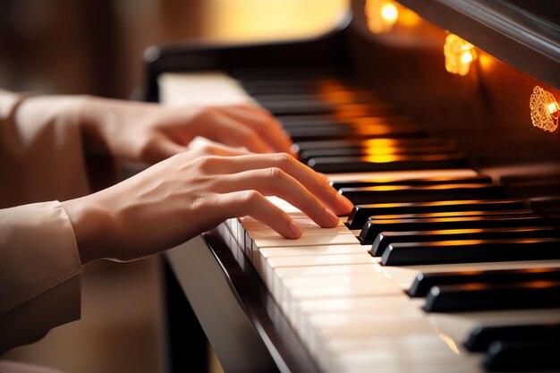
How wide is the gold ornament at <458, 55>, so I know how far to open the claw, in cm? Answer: 2.5
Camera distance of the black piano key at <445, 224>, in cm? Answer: 61.2
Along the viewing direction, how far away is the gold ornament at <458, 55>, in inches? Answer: 28.3
